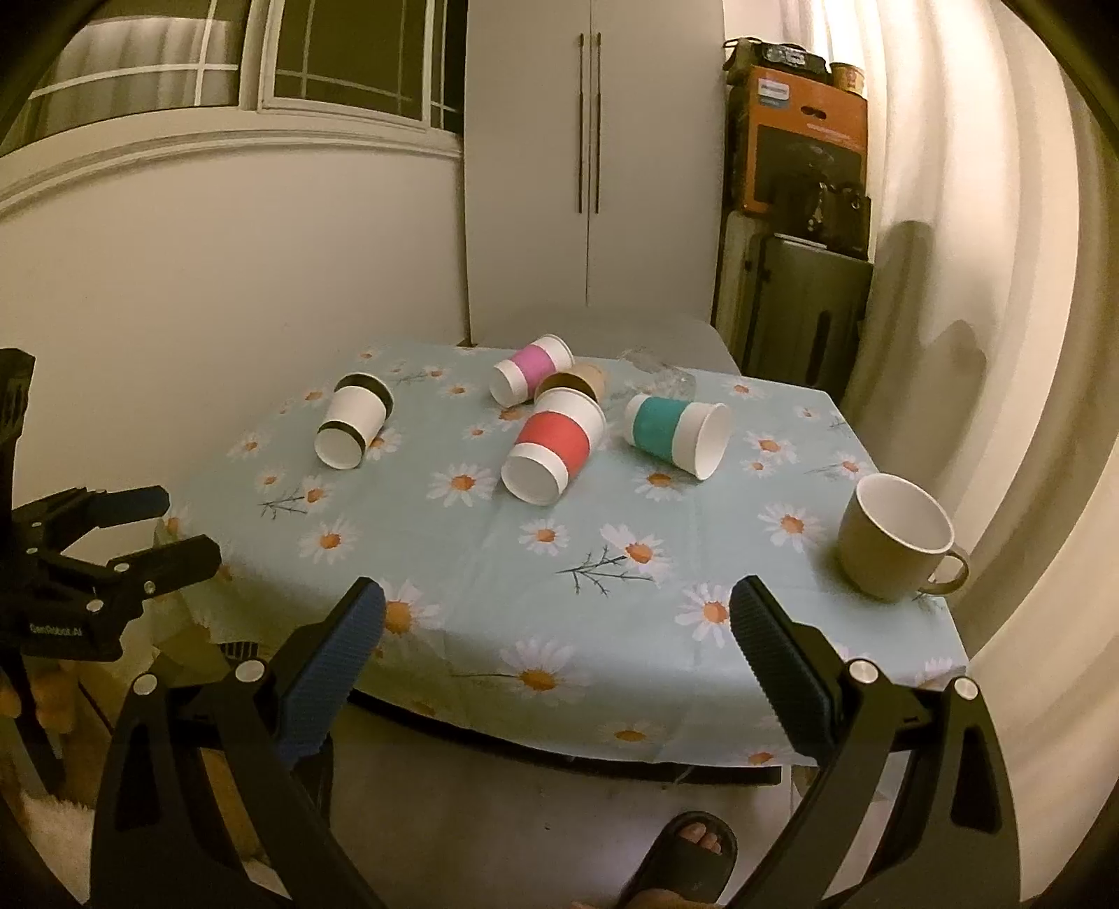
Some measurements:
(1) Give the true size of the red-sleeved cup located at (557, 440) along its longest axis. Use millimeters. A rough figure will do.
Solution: close to 110 millimeters
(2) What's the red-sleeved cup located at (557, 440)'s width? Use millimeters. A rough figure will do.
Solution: roughly 59 millimeters
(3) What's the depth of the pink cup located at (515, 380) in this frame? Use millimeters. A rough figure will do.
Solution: Its depth is about 484 millimeters.
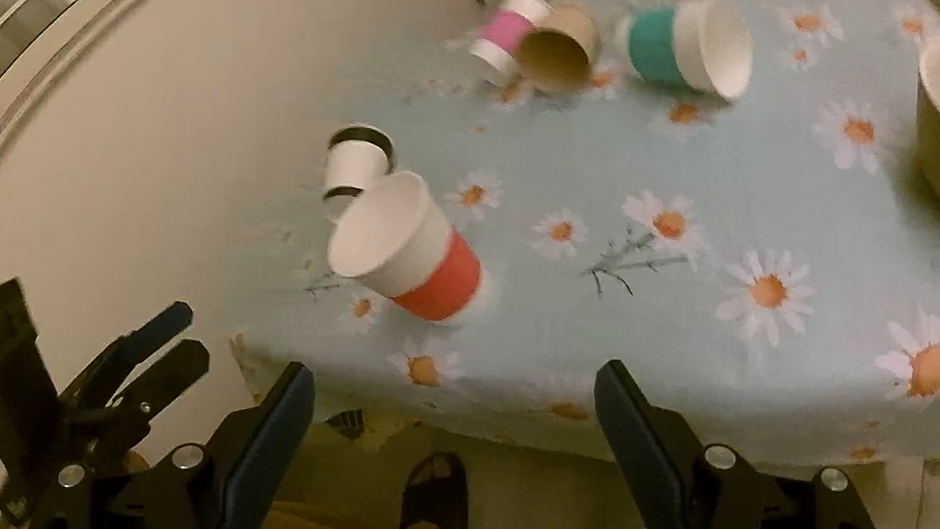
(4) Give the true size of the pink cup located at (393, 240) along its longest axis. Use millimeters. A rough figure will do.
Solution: close to 98 millimeters
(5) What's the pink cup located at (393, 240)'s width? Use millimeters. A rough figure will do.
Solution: roughly 60 millimeters
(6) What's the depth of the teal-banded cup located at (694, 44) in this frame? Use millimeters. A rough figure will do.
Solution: Its depth is about 228 millimeters.
